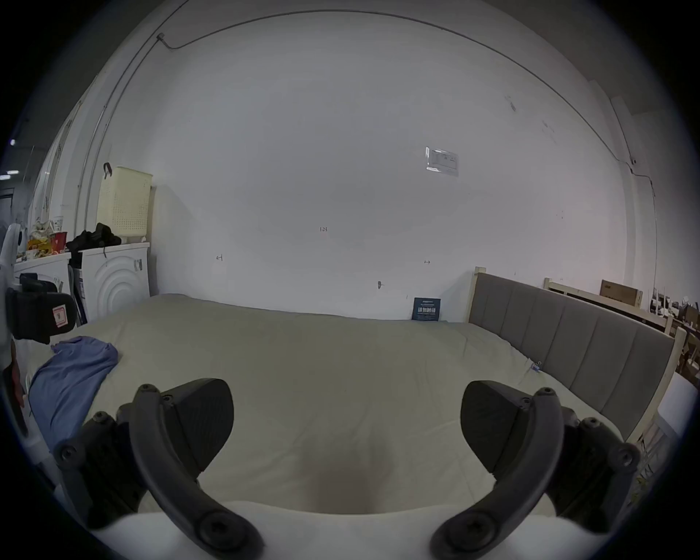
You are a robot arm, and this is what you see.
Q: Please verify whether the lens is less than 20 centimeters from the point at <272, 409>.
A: no
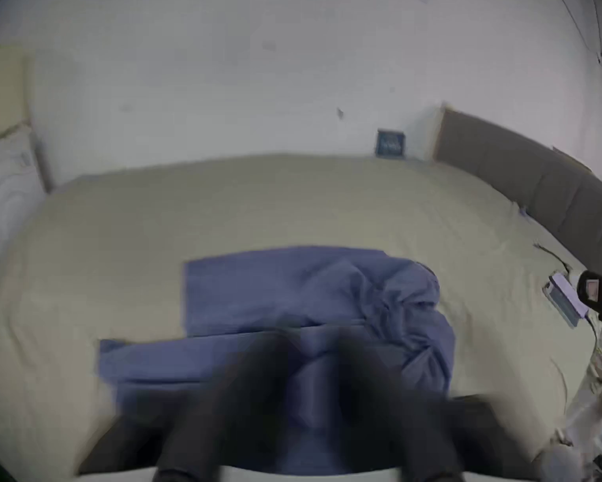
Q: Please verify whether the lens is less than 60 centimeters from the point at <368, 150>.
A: no
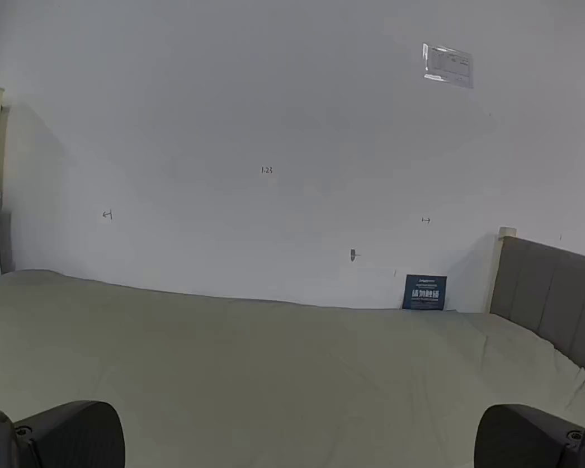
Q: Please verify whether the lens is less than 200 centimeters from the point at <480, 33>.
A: yes
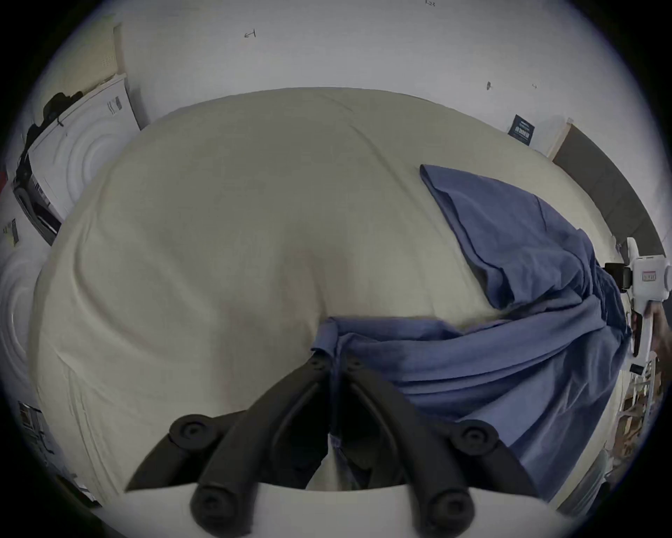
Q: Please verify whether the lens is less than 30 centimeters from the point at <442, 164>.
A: yes
